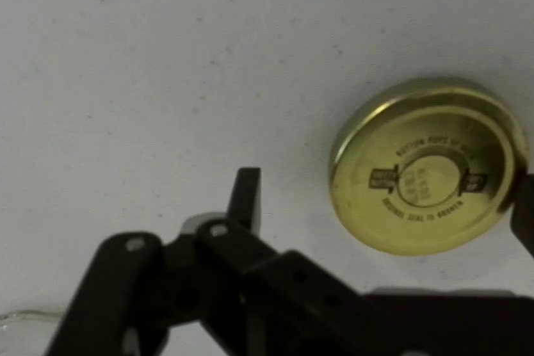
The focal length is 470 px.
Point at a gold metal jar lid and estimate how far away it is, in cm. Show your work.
Position in the image: (430, 154)
Edges: (330, 166), (527, 166)
Size in pixels = 527 - 330 = 197 px
Physical size: about 6.6 cm
Depth = focal length * physical size / size in pixels = 470 * 6.6 / 197 = 15.7 cm
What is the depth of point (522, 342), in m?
0.08
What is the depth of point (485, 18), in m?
0.14
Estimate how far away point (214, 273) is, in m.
0.11
